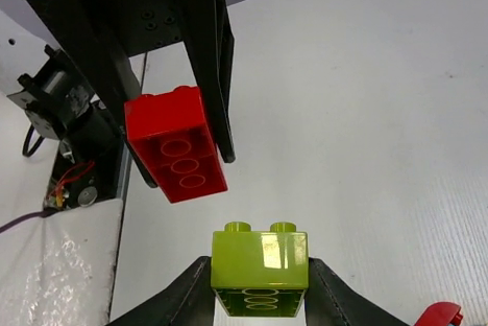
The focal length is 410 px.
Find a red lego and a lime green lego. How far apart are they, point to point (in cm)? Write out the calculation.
Red lego: at (169, 134), depth: about 16.6 cm
Lime green lego: at (259, 266), depth: about 13.3 cm
Offset in the image plane: about 6.1 cm
Depth offset = 16.6 - 13.3 = 3.3 cm
Straight-line distance = sqrt(offset in the image plane^2 + depth offset^2) = sqrt(6.1^2 + 3.3^2) = 6.9 cm
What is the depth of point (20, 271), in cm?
52.2
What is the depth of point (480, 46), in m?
0.473
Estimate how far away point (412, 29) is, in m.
0.521
